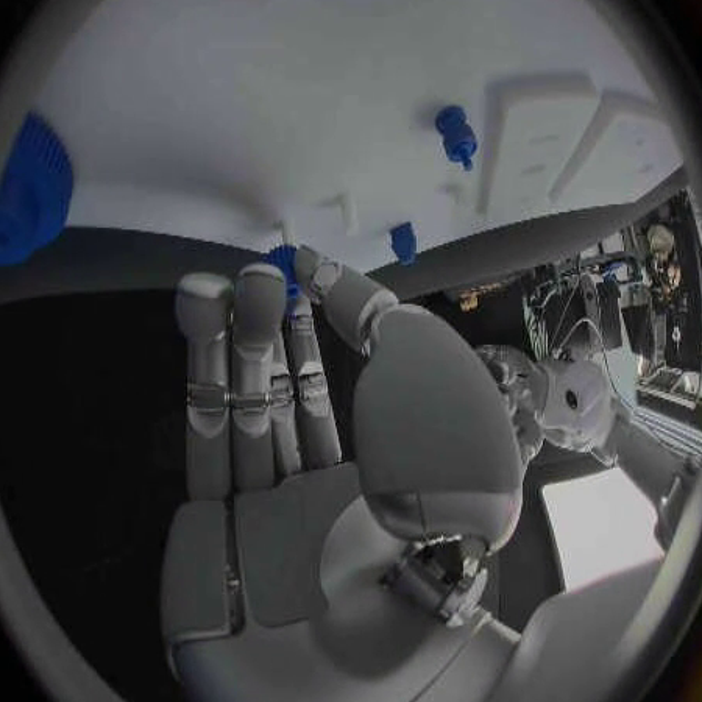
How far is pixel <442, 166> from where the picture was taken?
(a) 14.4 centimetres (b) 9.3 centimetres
b
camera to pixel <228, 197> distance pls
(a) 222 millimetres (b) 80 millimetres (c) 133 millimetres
b
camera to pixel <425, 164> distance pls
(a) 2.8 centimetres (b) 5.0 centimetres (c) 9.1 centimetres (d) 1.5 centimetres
c
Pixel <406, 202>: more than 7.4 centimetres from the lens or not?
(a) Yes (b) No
a
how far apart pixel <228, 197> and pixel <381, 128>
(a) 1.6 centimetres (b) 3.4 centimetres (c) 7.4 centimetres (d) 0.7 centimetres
c
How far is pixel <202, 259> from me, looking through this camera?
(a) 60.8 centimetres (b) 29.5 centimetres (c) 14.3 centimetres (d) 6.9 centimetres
c
